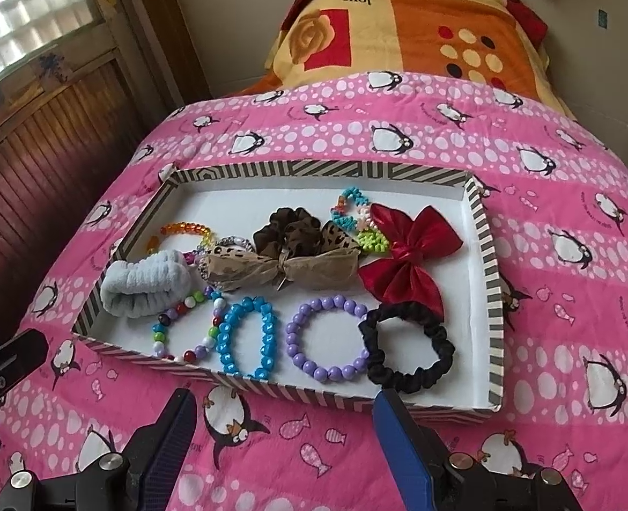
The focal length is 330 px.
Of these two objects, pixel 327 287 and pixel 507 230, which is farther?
pixel 507 230

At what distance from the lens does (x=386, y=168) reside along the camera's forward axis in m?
0.313

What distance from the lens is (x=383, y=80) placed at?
444 millimetres

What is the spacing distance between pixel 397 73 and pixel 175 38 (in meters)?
0.571

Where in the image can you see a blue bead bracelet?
(248, 338)

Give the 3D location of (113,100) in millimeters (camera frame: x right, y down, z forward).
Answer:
(-406, -352, 557)

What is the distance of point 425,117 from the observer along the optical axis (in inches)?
15.88

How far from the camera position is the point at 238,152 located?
430mm

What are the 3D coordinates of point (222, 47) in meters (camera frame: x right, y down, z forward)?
(-0.216, -0.555, 0.718)

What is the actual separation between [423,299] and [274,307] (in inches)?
4.45

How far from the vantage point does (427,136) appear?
15.29 inches

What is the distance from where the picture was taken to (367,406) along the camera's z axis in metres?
0.173

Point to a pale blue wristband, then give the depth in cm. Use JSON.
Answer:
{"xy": [140, 287], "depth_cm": 23.9}

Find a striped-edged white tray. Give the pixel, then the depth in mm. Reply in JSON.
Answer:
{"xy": [489, 274], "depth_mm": 221}

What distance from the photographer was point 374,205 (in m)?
0.265

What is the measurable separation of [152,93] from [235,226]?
585 mm

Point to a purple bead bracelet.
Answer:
(325, 341)

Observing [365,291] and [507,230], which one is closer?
[365,291]

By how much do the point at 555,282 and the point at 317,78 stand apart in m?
0.460

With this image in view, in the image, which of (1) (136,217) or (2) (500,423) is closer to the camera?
(2) (500,423)

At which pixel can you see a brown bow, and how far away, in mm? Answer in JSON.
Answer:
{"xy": [282, 265], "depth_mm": 247}

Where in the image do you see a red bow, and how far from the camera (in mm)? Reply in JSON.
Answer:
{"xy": [411, 255], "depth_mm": 250}

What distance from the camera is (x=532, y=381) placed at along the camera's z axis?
0.618ft
